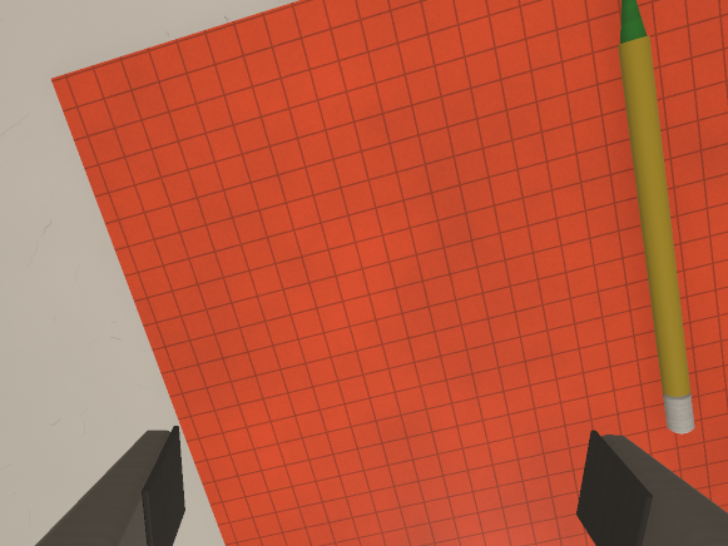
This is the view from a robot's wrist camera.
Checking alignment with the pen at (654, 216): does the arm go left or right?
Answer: It's right for the pen at (654, 216).
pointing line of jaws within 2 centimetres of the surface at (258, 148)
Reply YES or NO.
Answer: NO
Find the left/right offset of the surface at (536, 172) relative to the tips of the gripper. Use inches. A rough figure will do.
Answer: 2 inches right.
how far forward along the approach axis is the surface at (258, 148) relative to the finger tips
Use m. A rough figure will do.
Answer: 0.09 metres or so.
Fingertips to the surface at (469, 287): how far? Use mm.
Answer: Something like 88 millimetres.
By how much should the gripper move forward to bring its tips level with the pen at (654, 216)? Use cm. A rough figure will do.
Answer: 7 centimetres from the fingertips.
